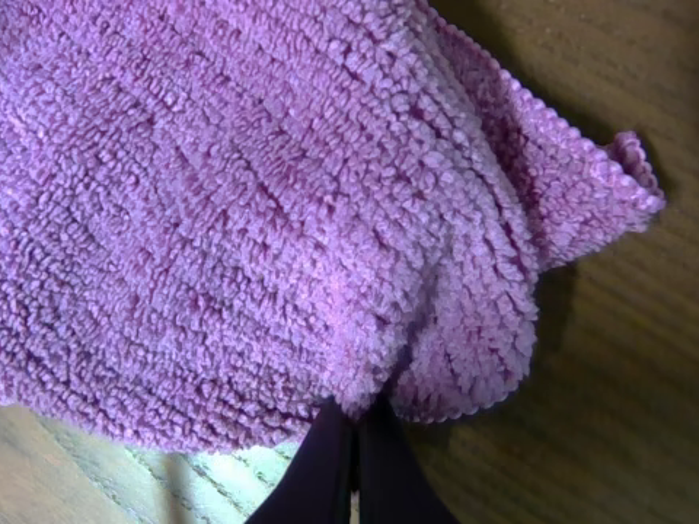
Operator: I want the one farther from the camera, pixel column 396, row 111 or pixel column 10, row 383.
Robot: Pixel column 10, row 383.
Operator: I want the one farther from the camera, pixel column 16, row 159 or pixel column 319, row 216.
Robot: Pixel column 16, row 159.
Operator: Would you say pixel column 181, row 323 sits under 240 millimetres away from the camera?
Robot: Yes.
